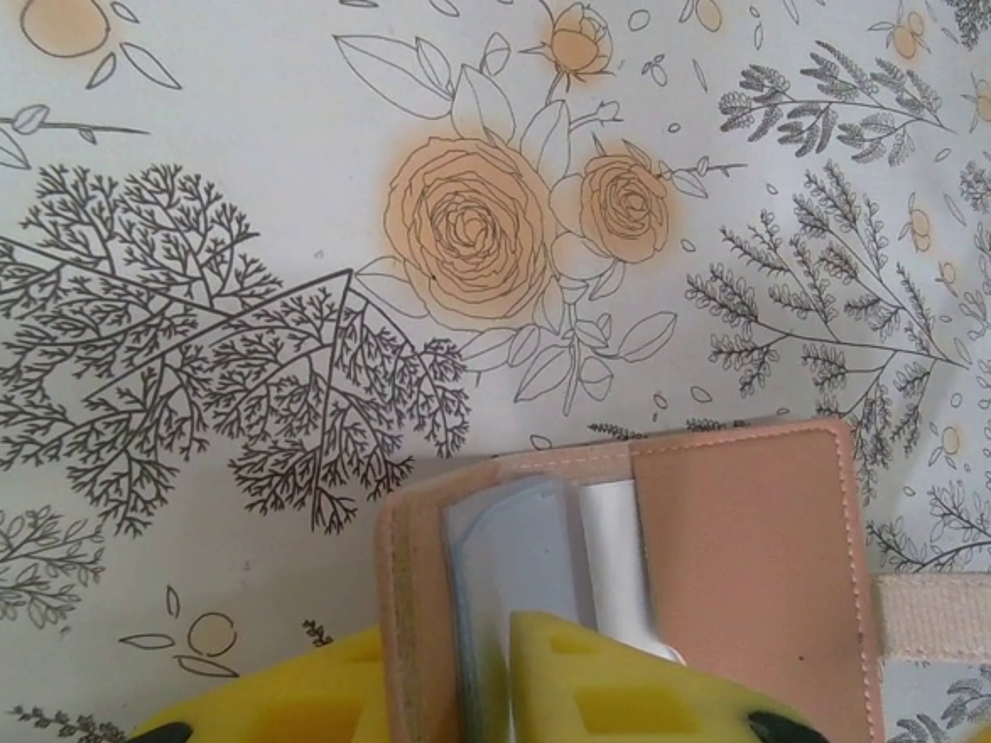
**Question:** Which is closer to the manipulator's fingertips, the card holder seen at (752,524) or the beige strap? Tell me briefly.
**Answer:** Looks like the card holder.

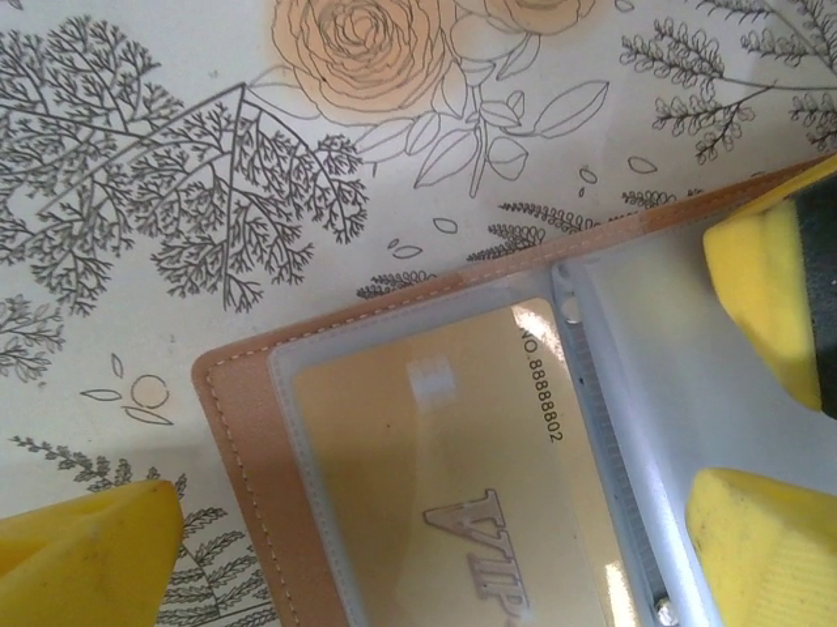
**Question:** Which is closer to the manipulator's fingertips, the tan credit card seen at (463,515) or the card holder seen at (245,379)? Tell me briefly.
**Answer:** Looks like the tan credit card.

